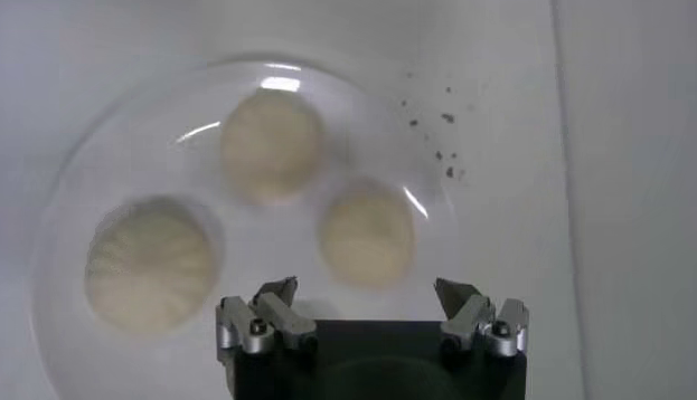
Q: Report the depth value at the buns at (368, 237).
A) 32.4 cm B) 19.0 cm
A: A)
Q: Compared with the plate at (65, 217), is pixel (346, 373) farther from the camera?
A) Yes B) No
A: B)
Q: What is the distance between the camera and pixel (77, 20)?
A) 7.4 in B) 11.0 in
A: B)
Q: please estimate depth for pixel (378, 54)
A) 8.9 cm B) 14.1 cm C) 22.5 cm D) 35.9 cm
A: D)
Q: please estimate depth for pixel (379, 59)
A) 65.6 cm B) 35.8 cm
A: B)
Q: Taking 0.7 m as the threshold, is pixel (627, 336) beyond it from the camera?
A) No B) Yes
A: A)
